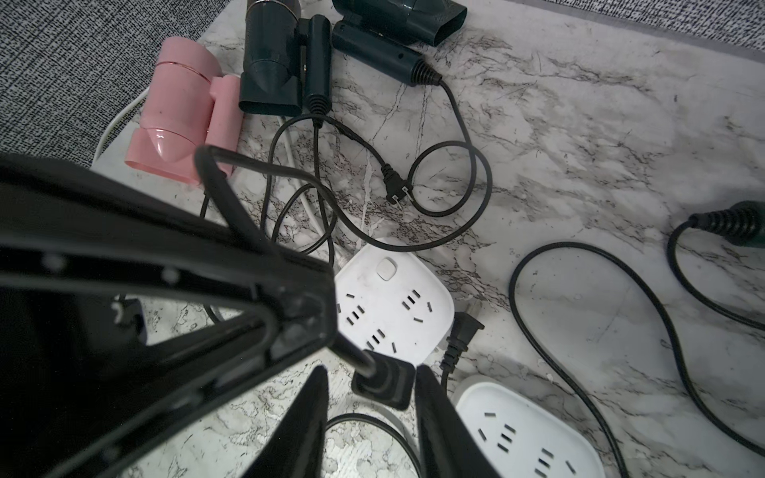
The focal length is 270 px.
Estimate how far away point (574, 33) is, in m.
0.31
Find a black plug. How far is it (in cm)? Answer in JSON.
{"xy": [466, 326], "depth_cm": 21.5}
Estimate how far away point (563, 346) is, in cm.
22.1
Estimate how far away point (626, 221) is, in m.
0.24
